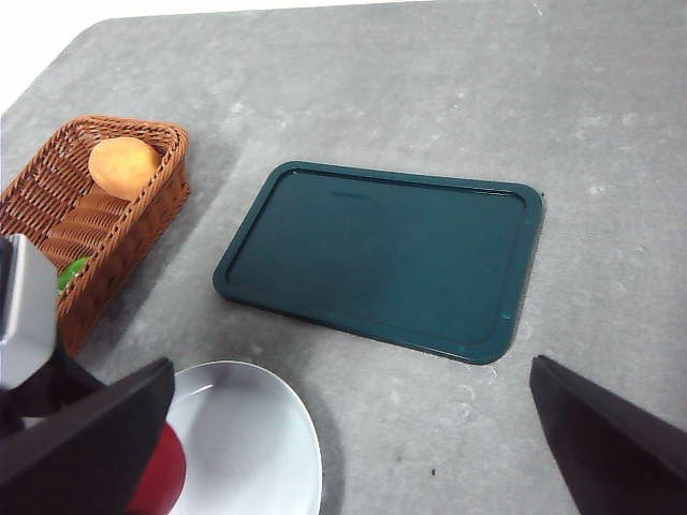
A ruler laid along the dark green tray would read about 0.27 m.
